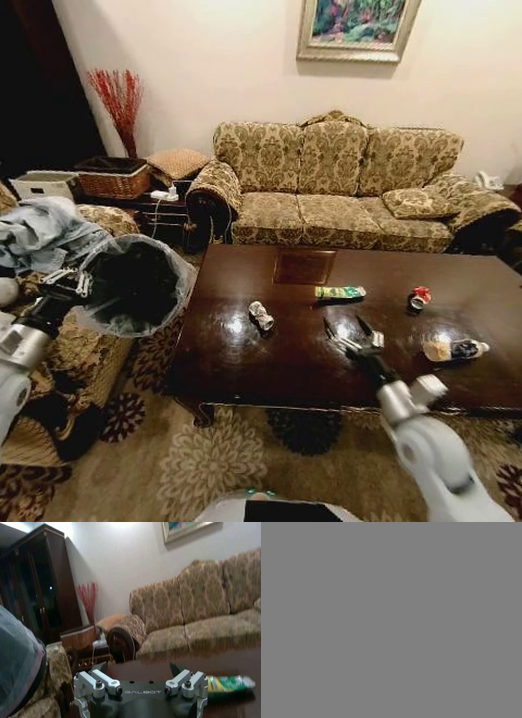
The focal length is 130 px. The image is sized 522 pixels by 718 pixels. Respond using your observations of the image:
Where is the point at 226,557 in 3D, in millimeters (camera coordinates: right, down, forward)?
(1319, -689, 1830)

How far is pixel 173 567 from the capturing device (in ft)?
6.74

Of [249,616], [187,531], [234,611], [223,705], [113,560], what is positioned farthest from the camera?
[113,560]

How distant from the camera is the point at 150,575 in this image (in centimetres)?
218.2

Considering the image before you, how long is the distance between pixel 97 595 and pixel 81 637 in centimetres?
90.9

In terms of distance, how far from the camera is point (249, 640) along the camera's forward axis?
3.451ft

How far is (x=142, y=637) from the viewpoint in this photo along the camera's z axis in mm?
1647

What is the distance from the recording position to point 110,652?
1.54 m

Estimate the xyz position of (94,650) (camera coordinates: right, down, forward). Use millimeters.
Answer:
(-472, 265, 1712)

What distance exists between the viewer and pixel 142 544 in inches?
84.92

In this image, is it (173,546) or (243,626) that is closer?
(243,626)

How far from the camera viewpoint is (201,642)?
117.6 centimetres

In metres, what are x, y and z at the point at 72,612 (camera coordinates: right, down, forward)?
(-1.113, -0.148, 2.497)

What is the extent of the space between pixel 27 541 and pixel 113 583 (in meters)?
1.57

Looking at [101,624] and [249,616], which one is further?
[101,624]

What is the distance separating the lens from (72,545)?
2552 millimetres

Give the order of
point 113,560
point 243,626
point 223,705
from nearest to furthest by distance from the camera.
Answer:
point 223,705 → point 243,626 → point 113,560

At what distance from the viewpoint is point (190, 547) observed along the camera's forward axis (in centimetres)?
195.3

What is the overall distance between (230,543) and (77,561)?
2534 millimetres

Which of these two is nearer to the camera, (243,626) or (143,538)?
(243,626)

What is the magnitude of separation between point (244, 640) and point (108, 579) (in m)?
2.03

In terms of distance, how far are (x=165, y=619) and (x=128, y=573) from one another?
927 millimetres

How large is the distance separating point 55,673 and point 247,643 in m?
1.53
